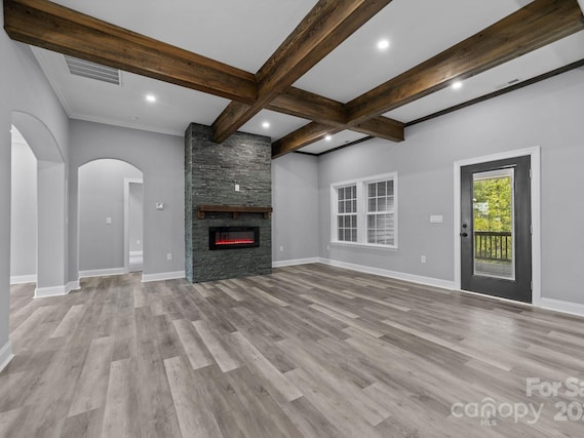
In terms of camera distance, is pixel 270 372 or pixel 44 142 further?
pixel 44 142

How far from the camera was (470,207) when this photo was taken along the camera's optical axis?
4.00 m

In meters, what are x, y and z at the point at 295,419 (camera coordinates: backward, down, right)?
(-1.52, 1.16, 0.02)

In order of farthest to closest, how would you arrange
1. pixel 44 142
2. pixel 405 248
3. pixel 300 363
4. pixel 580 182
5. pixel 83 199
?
pixel 83 199, pixel 405 248, pixel 44 142, pixel 580 182, pixel 300 363

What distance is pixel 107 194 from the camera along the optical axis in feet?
20.2

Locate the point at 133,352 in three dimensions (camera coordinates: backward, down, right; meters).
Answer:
(-2.40, 1.18, -1.39)

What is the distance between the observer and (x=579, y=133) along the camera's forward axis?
2.96m

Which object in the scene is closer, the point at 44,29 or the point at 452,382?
the point at 452,382

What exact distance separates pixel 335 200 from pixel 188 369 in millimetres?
5410

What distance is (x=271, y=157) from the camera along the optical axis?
639cm

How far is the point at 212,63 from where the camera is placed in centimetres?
317

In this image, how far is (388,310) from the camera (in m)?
3.30

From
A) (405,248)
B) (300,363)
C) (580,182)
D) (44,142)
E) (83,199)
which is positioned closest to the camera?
(300,363)

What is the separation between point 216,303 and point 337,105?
351 centimetres

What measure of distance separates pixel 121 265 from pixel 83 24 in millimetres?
4975

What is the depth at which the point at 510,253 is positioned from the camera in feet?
11.7

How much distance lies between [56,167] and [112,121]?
1.28 metres

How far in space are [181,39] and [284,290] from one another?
3.59 meters

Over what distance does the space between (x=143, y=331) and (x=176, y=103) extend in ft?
10.9

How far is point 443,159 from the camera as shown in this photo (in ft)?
14.2

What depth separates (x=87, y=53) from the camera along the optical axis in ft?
8.53

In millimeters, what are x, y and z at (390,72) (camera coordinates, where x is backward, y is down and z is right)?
(-3287, -1865, 1263)

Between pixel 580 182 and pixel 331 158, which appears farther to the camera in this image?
pixel 331 158
